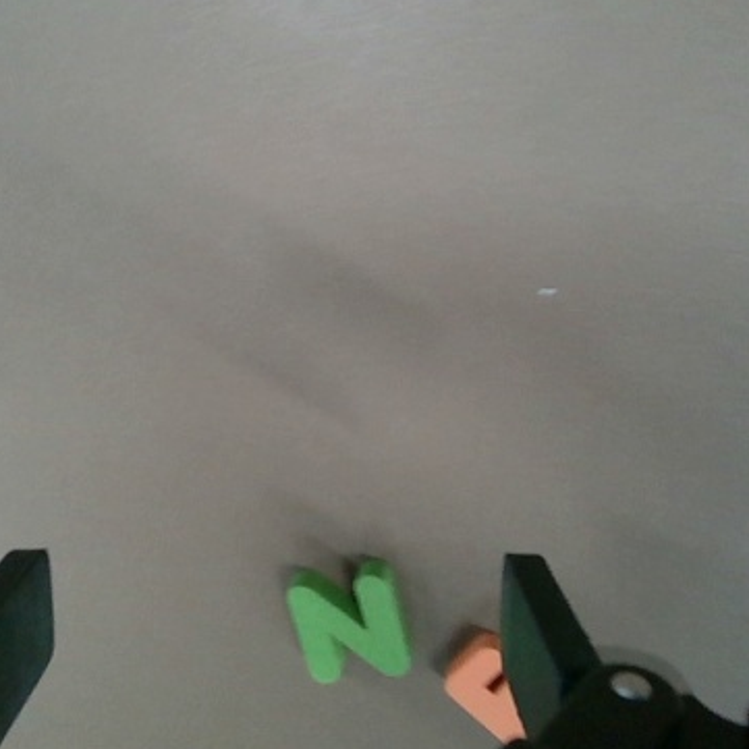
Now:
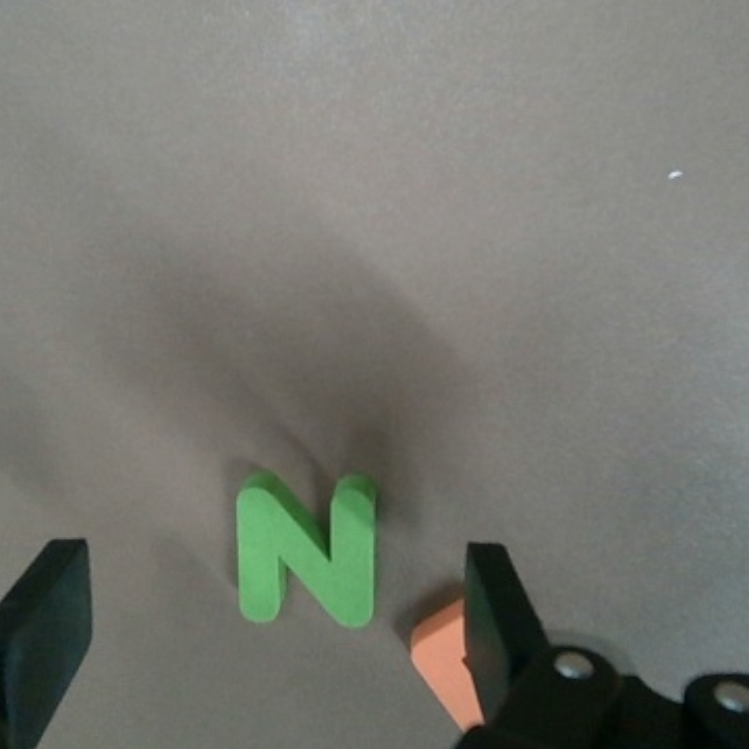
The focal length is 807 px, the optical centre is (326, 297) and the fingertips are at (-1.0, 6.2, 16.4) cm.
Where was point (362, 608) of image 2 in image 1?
[399, 659]
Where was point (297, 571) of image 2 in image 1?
[344, 641]
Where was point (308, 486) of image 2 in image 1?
[339, 573]
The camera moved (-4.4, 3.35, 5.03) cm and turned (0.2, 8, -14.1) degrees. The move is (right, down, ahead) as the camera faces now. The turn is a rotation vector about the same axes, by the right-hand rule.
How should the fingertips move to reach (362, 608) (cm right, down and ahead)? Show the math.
Match in image 1: (399, 659)
Lens distortion: small
With the camera's turn undone = (399, 659) rotated by (-0.2, -8, 14.1) degrees = (196, 657)
Shift in x = 196 - 362 = -166 px
Pixels from centre = 196 - 326 = -130 px
Depth = (focal length * move right - pixels from centre * move ahead) / shift = (807 * (-4.4) - (-130) * 5.03) / (-166) = (-3550.8 - (-653.9)) / (-166) = -2896.9 / (-166) = 17.5 cm
Right of the camera = (x - centre x) * depth / focal length = (362 - 326) * 17.5 / 807 = 0.8 cm
Down from the camera = (y - centre y) * depth / focal length = (608 - 297) * 17.5 / 807 = 6.7 cm
From the fingertips = (right, down, depth) - fingertips = (0.8, 6.7, 17.5) - (-1.0, 6.2, 16.4) = (1.8, 0.5, 1.1) cm
Is that point where the fingertips would close? maybe
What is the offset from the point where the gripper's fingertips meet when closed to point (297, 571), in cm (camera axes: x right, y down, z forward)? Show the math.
Match in image 1: (344, 641)
Lens distortion: small
With the camera's turn undone = (344, 641) rotated by (-0.2, -8, 14.1) degrees = (146, 629)
Shift in x = 146 - 297 = -151 px
Pixels from centre = 146 - 326 = -180 px
Depth = (focal length * move right - pixels from centre * move ahead) / shift = (807 * (-4.4) - (-180) * 5.03) / (-151) = (-3550.8 - (-905.4)) / (-151) = -2645.4 / (-151) = 17.5 cm
Right of the camera = (x - centre x) * depth / focal length = (297 - 326) * 17.5 / 807 = -0.6 cm
Down from the camera = (y - centre y) * depth / focal length = (571 - 297) * 17.5 / 807 = 5.9 cm
From the fingertips = (right, down, depth) - fingertips = (-0.6, 5.9, 17.5) - (-1.0, 6.2, 16.4) = (0.4, -0.3, 1.1) cm
Is that point where the fingertips would close? maybe
